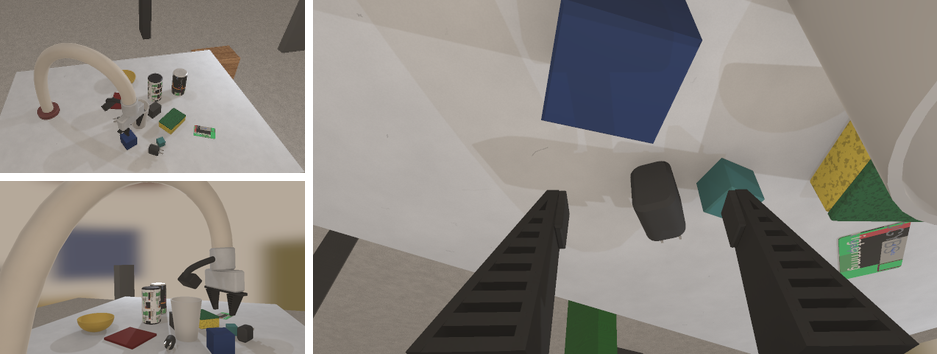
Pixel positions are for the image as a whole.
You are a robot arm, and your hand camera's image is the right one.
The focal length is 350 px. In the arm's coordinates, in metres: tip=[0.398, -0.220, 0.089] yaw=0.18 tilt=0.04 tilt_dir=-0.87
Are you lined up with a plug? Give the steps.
Plug: pixel (657, 201)
Spot straight below the gripper: (638, 125)
Error right in the picture ~ 0.015 m
Error up in the picture ~ -0.065 m
Picture right, in the arm's axes = (cos(yaw), sin(yaw)) = (cos(0.18), sin(0.18)) = (0.984, 0.179)
Picture up, in the arm's axes = (-sin(yaw), cos(yaw)) = (-0.179, 0.984)
Move = error right * picture right + error up * picture up = 0.015 * (0.984, 0.179) + (-0.065) * (-0.179, 0.984) = (0.026, -0.061) m
Goal = tip + move = (0.398, -0.220) + (0.026, -0.061) = (0.424, -0.281) m
Length of the move = sqrt(0.026**2 + (-0.061)**2) = 0.066 m
Lined up (within 0.02 m)? 0.066 >= 0.02, so no
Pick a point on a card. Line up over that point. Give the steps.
Card: pixel (873, 249)
Spot straight below the gripper: (638, 125)
Error right in the picture ~ 0.221 m
Error up in the picture ~ -0.180 m
Picture right, in the arm's axes = (cos(yaw), sin(yaw)) = (cos(0.18), sin(0.18)) = (0.984, 0.179)
Picture up, in the arm's axes = (-sin(yaw), cos(yaw)) = (-0.179, 0.984)
Move = error right * picture right + error up * picture up = 0.221 * (0.984, 0.179) + (-0.180) * (-0.179, 0.984) = (0.250, -0.138) m
Goal = tip + move = (0.398, -0.220) + (0.250, -0.138) = (0.648, -0.358) m
Length of the move = sqrt(0.250**2 + (-0.138)**2) = 0.286 m
Lined up to begin with (within 0.02 m)? 0.286 >= 0.02, so no
